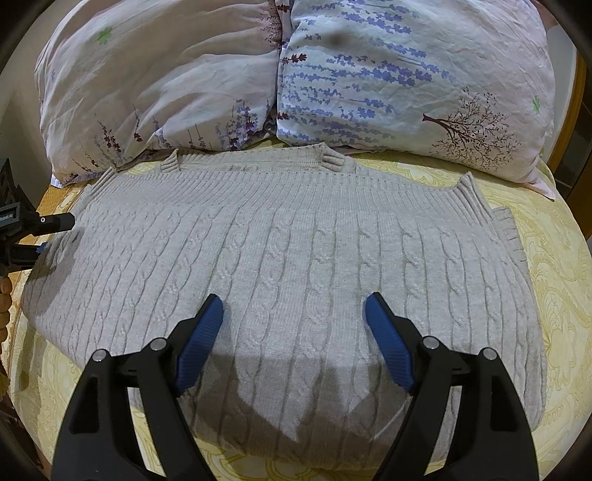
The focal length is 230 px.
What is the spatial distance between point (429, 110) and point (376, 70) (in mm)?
63

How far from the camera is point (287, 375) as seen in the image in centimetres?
8.8

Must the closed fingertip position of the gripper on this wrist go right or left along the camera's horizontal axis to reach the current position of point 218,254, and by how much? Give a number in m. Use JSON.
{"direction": "left", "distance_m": 0.048}

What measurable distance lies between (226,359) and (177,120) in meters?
0.24

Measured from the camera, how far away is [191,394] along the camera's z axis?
8.0 centimetres

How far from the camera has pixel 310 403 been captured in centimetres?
7.9

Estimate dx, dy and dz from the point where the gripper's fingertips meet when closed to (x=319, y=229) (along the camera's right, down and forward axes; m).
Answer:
(0.013, -0.043, 0.011)

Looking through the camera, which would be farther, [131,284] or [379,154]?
[379,154]

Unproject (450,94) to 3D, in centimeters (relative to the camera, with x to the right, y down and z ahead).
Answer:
(14.5, -13.8, 14.2)

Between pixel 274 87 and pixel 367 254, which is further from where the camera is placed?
pixel 274 87

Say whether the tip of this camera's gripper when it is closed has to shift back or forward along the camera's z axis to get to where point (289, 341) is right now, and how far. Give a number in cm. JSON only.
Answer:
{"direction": "back", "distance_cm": 3.1}

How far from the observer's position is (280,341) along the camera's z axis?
0.10m

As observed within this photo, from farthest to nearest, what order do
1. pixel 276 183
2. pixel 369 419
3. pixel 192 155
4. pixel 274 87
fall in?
pixel 192 155 → pixel 274 87 → pixel 276 183 → pixel 369 419

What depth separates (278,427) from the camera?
0.07 meters

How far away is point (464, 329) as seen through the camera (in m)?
0.09

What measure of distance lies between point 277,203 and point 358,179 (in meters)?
0.07

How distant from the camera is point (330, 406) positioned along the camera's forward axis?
7.8cm

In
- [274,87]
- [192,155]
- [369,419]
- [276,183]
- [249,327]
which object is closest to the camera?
[369,419]

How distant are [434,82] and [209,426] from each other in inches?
11.38

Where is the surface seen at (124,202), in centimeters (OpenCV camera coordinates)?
(-17.4, -3.9, 18.0)

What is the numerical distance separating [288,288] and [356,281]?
0.04m

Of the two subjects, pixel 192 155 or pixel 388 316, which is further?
pixel 192 155

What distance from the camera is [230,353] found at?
0.310ft

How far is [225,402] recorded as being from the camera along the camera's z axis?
7.9 centimetres

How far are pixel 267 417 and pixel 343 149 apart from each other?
0.766ft

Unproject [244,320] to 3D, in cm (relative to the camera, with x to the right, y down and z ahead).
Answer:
(-2.5, 3.9, 10.5)

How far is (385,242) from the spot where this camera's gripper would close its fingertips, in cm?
6.4
